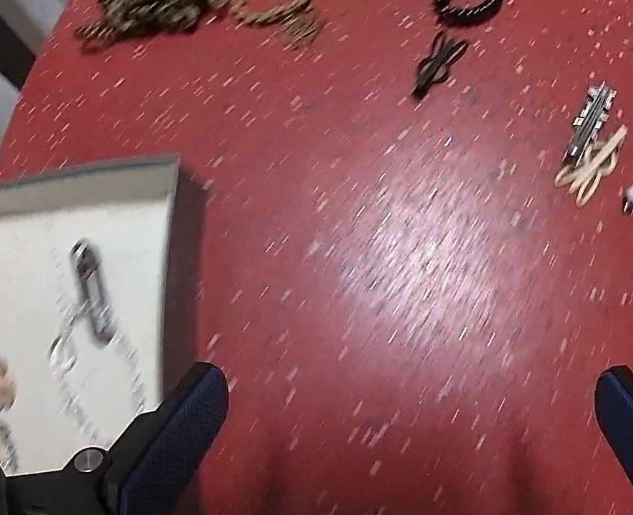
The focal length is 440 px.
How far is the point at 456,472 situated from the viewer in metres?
0.18

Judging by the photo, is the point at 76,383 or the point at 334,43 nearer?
the point at 76,383

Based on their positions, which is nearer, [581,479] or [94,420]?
[581,479]

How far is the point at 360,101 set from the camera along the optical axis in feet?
0.78

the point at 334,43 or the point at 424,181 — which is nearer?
the point at 424,181

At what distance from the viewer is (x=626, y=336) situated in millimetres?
175

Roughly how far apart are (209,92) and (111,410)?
7.58 inches

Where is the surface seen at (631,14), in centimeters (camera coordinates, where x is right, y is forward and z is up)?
(21.7, 22.2, 17.8)

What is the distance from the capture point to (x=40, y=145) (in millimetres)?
282

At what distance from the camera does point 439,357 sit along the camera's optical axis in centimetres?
19.2

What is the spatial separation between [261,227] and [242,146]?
5.1 cm

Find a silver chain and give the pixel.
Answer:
(79, 315)

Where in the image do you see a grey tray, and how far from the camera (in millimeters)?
(69, 176), 225 millimeters

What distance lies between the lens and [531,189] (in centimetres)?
20.4

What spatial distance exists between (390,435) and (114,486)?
14.4 centimetres

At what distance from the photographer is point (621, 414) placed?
0.259ft

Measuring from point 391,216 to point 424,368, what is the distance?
0.07 meters

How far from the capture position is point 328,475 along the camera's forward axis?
188mm

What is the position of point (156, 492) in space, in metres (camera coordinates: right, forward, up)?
(-0.035, 0.078, -0.047)
